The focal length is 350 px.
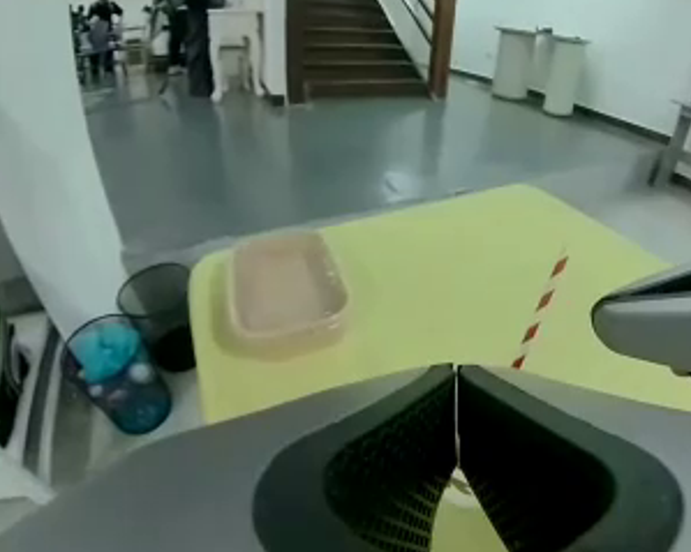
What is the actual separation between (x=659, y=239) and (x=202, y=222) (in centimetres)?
232.9

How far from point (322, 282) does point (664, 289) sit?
1.114ft

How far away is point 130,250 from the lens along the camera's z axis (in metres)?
1.179

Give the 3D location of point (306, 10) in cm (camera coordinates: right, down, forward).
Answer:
(-57.3, -268.8, 306.2)

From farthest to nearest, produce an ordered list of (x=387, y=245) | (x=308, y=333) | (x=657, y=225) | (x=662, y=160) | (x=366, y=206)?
1. (x=662, y=160)
2. (x=657, y=225)
3. (x=366, y=206)
4. (x=387, y=245)
5. (x=308, y=333)

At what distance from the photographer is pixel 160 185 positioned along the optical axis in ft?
5.236

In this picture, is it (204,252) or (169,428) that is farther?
(204,252)

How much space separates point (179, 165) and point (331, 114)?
117.1 centimetres

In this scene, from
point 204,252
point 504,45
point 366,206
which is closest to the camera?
point 204,252

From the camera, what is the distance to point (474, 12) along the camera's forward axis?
10.994 ft

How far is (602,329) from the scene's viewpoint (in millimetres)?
151

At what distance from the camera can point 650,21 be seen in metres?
1.591

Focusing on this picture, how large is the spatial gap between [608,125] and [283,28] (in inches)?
115.45

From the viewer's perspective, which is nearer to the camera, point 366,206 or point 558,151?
point 366,206

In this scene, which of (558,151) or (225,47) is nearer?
(558,151)

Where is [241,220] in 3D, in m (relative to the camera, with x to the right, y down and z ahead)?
(-0.391, -0.196, 1.332)

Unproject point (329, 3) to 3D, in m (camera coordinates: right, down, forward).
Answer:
(-0.354, -2.918, 3.174)

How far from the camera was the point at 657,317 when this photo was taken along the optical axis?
12.0 cm

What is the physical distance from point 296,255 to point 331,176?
48.16 inches

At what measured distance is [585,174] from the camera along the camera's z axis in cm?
163.8

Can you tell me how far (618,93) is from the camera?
216.6 cm

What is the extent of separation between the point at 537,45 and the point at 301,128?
268.3 cm

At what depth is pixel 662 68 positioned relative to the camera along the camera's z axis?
5.554 feet
